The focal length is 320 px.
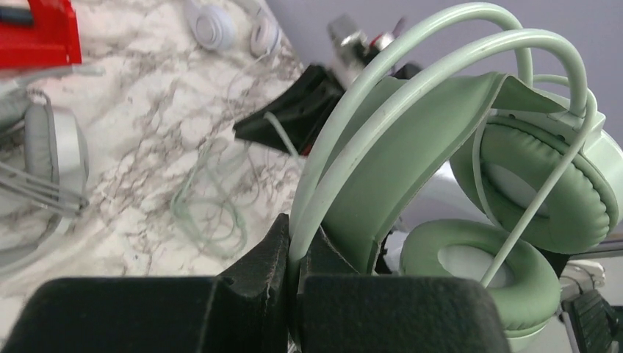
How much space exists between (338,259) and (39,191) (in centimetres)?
37.7

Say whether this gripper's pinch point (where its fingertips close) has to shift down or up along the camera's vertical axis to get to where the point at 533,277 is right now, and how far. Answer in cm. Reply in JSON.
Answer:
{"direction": "down", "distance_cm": 4.6}

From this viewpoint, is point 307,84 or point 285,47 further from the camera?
point 285,47

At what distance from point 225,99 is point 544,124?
1.869 feet

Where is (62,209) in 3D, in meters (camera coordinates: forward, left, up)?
(0.348, 0.279, -0.033)

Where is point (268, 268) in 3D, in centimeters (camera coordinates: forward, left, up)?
(8.3, 1.2, -2.3)

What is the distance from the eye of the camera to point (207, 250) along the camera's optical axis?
521mm

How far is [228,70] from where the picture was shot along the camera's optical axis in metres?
0.655

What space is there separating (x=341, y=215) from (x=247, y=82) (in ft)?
2.051

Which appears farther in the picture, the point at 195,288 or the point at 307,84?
the point at 307,84

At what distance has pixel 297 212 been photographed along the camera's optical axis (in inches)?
4.33

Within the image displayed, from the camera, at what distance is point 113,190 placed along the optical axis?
1.472ft

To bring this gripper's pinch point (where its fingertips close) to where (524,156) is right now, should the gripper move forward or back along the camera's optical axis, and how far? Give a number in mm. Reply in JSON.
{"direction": "forward", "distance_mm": 24}

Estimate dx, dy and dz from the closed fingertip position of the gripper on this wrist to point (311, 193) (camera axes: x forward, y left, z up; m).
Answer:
(-0.043, -0.006, 0.014)

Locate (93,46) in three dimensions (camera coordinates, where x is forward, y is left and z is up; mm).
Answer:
(483, 339, 205)

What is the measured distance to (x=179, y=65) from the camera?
0.579 metres

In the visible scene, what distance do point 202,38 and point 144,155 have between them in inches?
10.29

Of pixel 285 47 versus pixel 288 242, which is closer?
pixel 288 242

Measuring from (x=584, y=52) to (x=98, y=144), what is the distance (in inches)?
32.25

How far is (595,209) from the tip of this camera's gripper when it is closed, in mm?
156

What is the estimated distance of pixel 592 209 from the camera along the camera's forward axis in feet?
0.544

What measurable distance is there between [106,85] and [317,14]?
51.6cm

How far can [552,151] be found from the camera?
6.44 inches

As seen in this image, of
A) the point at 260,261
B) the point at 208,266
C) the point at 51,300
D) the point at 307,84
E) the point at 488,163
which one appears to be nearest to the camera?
the point at 51,300

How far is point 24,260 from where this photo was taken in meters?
0.364

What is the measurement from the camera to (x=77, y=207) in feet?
1.192

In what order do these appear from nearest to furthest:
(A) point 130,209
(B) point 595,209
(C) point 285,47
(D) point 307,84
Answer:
(B) point 595,209 → (D) point 307,84 → (A) point 130,209 → (C) point 285,47
